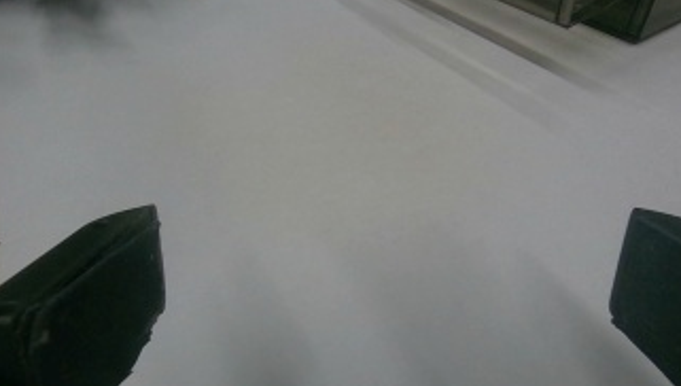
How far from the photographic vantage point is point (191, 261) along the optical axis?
17.4 centimetres

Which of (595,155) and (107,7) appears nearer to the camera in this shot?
(595,155)

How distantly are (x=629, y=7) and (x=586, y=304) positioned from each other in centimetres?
18.8

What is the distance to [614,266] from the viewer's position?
15.7cm

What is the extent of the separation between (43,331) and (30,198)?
0.181 meters

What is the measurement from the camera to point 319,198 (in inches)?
7.58

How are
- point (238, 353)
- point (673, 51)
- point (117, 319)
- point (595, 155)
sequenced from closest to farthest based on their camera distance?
point (117, 319), point (238, 353), point (595, 155), point (673, 51)

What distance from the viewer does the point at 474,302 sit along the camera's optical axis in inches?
6.00

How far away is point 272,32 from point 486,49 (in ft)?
0.443

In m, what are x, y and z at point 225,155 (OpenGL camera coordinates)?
(-0.054, 0.017, -0.217)

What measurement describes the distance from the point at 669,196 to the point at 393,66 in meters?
0.147

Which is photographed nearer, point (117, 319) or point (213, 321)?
point (117, 319)

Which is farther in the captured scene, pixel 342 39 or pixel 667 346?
pixel 342 39

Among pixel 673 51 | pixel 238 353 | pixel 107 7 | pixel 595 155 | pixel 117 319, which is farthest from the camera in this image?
pixel 107 7

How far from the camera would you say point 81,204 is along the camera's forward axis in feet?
0.659

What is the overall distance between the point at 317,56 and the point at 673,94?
186 mm

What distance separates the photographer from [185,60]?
0.284 m

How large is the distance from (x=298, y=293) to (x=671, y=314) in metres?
0.111

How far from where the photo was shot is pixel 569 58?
0.828 ft

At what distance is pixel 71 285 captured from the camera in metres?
0.064

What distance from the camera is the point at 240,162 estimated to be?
0.697ft

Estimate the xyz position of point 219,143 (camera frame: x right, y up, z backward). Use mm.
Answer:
(-59, 24, -224)

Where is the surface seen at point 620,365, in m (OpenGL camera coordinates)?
(0.082, -0.051, -0.134)
